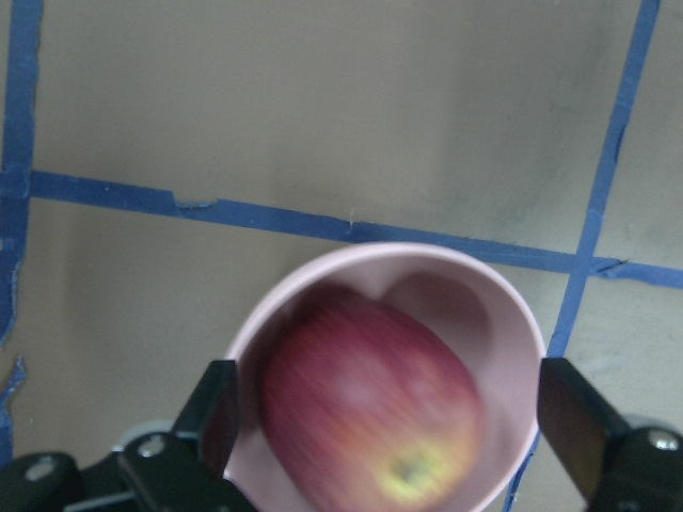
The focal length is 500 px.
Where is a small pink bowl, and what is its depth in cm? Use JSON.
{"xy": [440, 285], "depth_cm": 20.5}
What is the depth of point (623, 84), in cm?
22.5
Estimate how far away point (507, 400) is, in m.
0.20
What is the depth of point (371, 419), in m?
0.15
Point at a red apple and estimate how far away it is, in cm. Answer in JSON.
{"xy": [374, 411], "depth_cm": 15.6}
